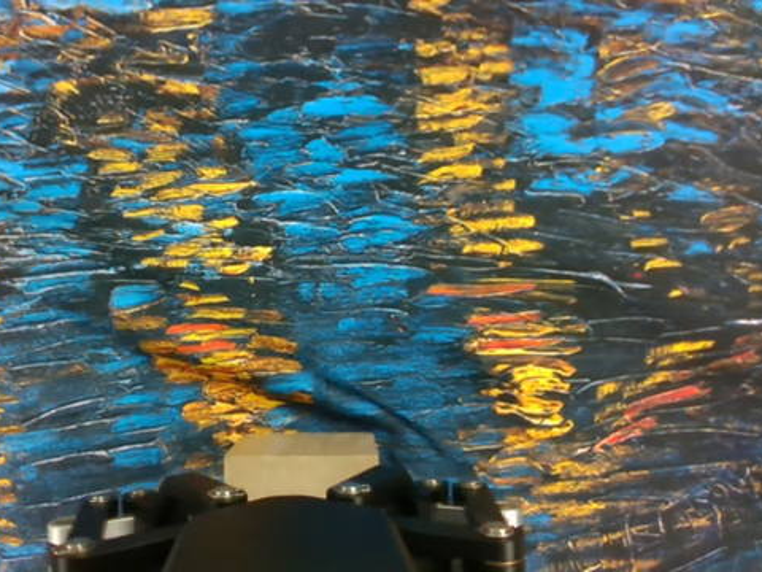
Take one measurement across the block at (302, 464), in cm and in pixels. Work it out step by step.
True size ≈ 5.9 cm
Opposite edges: (224, 468), (377, 461)
Apparent size = √((377 - 224)² + (468 - 461)²) = 153 px
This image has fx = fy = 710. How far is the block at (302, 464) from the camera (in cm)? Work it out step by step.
Depth = focal length × true size / apparent size = 710 × 5.9 / 153 = 27.4 cm
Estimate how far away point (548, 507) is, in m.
0.324
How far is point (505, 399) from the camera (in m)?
0.327
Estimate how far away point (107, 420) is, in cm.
34.0
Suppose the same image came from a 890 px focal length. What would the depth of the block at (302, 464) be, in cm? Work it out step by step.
Depth = focal length × true size / apparent size = 890 × 5.9 / 153 = 34.3 cm
